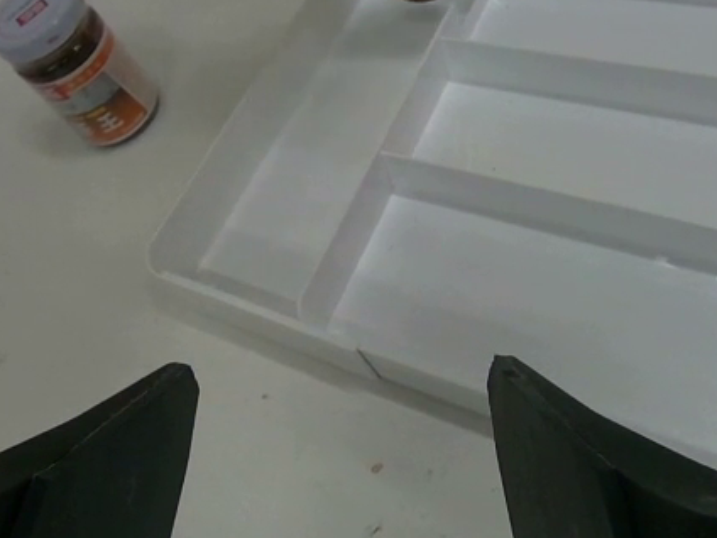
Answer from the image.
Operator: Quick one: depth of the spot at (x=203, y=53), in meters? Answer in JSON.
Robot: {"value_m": 0.479}
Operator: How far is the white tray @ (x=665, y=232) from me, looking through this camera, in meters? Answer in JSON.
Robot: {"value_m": 0.299}
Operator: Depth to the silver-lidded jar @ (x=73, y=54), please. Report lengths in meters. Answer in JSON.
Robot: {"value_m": 0.397}
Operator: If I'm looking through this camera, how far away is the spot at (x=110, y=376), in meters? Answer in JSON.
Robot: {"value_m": 0.371}
